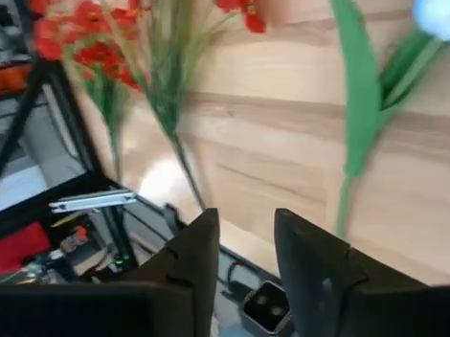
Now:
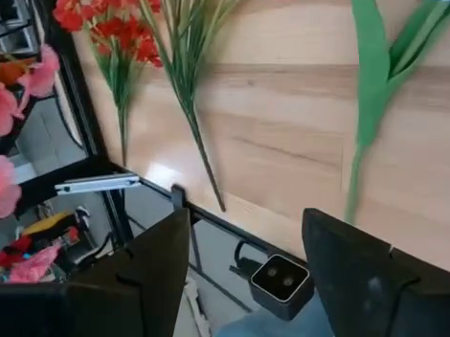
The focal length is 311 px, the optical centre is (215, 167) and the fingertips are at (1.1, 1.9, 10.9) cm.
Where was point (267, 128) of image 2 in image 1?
[250, 158]
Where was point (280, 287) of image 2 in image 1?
[268, 316]
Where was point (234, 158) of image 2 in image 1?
[219, 183]
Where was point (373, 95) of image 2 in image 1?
[362, 127]
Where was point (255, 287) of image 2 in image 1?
[244, 316]
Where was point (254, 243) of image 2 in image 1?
[246, 265]
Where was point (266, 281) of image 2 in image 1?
[255, 310]
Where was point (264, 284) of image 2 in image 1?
[253, 313]
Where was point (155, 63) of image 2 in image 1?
[137, 89]
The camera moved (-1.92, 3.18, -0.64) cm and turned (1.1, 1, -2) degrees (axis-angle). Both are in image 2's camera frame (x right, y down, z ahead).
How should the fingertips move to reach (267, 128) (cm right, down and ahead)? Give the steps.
Match in image 1: (250, 158)
Lens distortion: small
With the camera's turn undone = (250, 158) rotated by (-1.1, -1, 2) degrees = (245, 165)
Disparity in y = 165 - 128 = 37 px
Pixels from centre = 165 - 167 = -2 px
Depth = (focal length × move down - pixels from centre × move ahead) / disparity = (311 × 3.18 - (-2) × (-0.64)) / 37 = (988.98 - 1.28) / 37 = 987.7 / 37 = 26.7 cm
Right of the camera = (x - centre x) × depth / focal length = (267 - 215) × 26.7 / 311 = 4.5 cm
Down from the camera = (y - centre y) × depth / focal length = (128 - 167) × 26.7 / 311 = -3.3 cm
From the fingertips = (right, down, depth) - fingertips = (4.5, -3.3, 26.7) - (1.1, 1.9, 10.9) = (3.4, -5.2, 15.8) cm
Would closing now pinch that exact spot? no
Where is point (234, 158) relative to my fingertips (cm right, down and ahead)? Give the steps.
Match in image 1: (219, 183)
Lens distortion: small
With the camera's turn undone = (219, 183) rotated by (-1.1, -1, 2) degrees = (213, 189)
Disparity in y = 189 - 158 = 31 px
Pixels from centre = 189 - 167 = 22 px
Depth = (focal length × move down - pixels from centre × move ahead) / disparity = (311 × 3.18 - 22 × (-0.64)) / 31 = (988.98 - (-14.08)) / 31 = 1003.06 / 31 = 32.4 cm
Right of the camera = (x - centre x) × depth / focal length = (234 - 215) × 32.4 / 311 = 2.0 cm
Down from the camera = (y - centre y) × depth / focal length = (158 - 167) × 32.4 / 311 = -0.9 cm
From the fingertips = (right, down, depth) - fingertips = (2.0, -0.9, 32.4) - (1.1, 1.9, 10.9) = (0.9, -2.8, 21.5) cm
Would closing now pinch that exact spot? no
